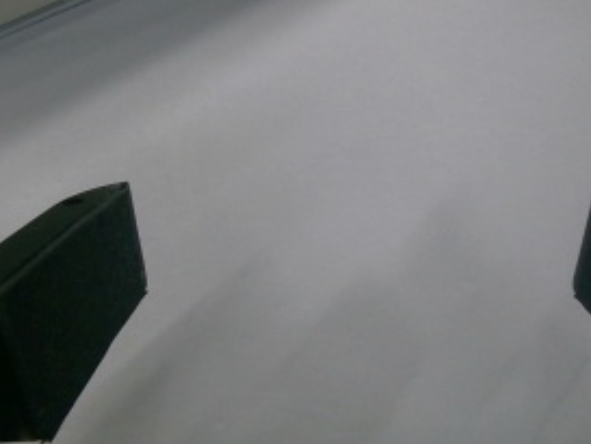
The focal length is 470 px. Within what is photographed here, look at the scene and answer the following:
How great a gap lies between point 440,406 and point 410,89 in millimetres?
107

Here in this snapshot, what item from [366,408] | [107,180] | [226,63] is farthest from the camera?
[226,63]

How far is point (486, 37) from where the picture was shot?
0.601 ft

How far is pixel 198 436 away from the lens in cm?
11.1

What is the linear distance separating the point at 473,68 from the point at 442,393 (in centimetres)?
12.1

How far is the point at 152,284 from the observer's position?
12.9cm

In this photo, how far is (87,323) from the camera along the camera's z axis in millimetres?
77

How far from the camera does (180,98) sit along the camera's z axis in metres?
0.160

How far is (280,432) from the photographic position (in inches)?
4.40

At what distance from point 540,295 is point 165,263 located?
10.6cm

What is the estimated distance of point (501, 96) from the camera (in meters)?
0.169

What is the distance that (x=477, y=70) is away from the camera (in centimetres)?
17.4

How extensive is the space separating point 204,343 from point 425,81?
120 mm

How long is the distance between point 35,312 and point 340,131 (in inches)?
4.42

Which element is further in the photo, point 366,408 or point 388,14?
point 388,14

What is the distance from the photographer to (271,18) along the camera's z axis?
18.2 cm

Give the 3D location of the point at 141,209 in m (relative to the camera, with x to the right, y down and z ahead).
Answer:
(-0.044, -0.004, 0.140)

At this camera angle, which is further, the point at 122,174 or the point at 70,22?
the point at 70,22

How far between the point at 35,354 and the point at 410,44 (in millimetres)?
164

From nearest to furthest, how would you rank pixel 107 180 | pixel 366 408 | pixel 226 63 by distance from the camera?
1. pixel 366 408
2. pixel 107 180
3. pixel 226 63

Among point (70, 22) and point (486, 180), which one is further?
point (70, 22)

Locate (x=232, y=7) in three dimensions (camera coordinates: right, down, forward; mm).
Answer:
(-24, -84, 184)

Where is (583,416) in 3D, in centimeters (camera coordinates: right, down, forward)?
(7.4, 5.0, 11.5)
